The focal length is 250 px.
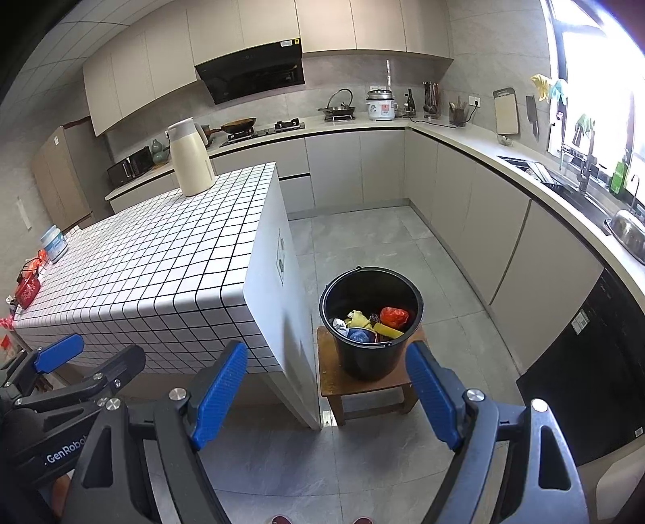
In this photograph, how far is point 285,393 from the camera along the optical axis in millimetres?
617

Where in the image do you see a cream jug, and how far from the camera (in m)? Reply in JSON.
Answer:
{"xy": [190, 159], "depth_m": 0.647}

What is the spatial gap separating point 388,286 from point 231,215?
43.9 cm

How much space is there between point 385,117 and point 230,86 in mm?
1455

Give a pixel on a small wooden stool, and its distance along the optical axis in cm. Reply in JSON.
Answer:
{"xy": [335, 379], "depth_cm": 68.5}

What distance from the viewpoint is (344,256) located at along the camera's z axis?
70.42 inches

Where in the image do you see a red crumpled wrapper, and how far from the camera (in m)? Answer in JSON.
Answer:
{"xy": [394, 317], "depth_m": 0.605}

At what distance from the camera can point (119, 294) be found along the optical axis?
386 millimetres

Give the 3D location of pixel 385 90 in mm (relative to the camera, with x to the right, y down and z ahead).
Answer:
(502, -1549, 1573)

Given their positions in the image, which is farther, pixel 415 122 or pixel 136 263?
pixel 415 122

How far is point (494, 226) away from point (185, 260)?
4.276 feet

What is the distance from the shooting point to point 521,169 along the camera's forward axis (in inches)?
34.38

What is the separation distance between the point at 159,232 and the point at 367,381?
72.5 cm

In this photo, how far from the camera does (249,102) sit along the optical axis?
1.885 meters

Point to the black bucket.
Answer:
[372,323]

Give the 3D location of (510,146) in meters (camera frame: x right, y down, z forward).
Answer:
(1.258, -0.885, 1.145)

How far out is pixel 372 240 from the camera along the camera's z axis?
1886 millimetres

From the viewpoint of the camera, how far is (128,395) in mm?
1039

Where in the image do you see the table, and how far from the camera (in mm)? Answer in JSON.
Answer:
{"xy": [153, 262], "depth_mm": 452}

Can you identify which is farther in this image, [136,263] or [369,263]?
[369,263]

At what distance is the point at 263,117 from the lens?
6.630 feet

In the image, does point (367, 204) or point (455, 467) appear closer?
point (455, 467)
